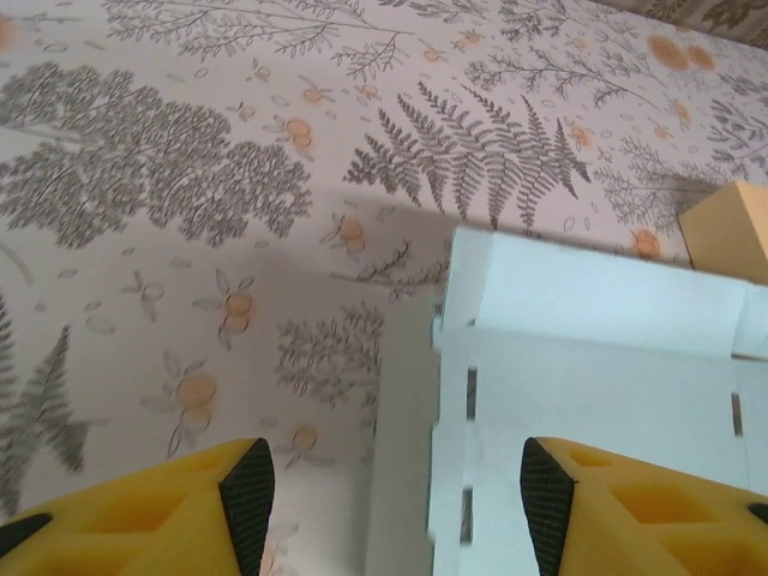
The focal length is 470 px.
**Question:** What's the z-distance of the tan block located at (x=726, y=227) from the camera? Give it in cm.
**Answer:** About 26.7 cm.

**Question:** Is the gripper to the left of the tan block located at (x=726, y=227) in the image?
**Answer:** yes

